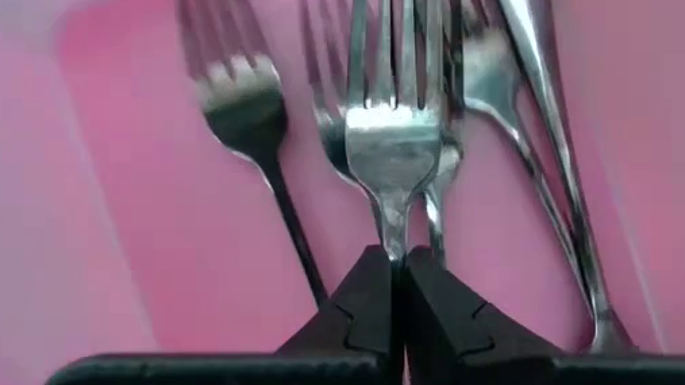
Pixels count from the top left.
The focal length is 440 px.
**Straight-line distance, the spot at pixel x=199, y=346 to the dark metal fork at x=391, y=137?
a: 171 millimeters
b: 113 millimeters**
b

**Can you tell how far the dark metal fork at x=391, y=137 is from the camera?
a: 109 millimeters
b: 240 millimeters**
a

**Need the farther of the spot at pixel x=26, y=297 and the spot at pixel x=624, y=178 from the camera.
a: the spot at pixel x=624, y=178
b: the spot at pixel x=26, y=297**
b

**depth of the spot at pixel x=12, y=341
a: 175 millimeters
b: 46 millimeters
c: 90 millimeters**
a

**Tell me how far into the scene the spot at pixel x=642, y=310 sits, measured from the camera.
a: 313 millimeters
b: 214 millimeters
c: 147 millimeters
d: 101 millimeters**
c

